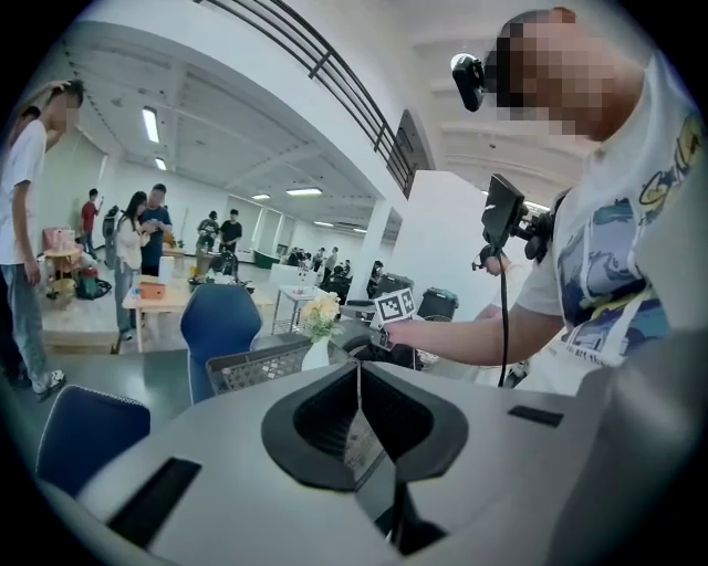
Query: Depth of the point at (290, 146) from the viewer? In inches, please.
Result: 84.6 in.
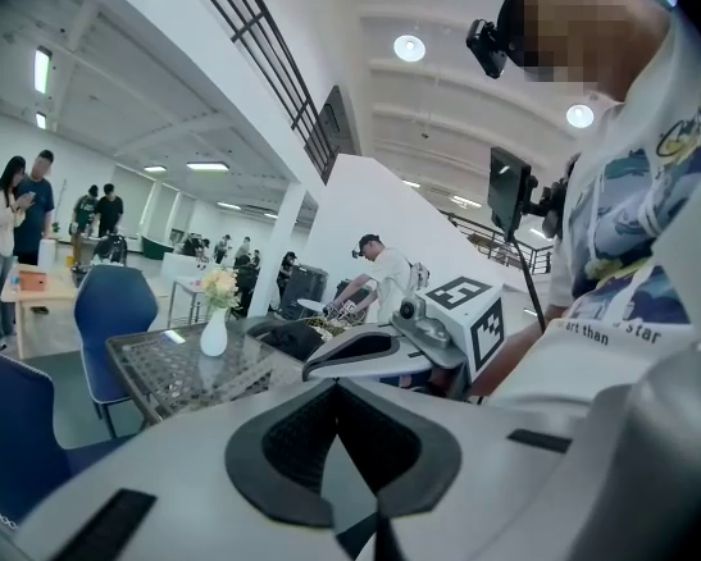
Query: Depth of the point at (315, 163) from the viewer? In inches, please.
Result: 138.6 in.
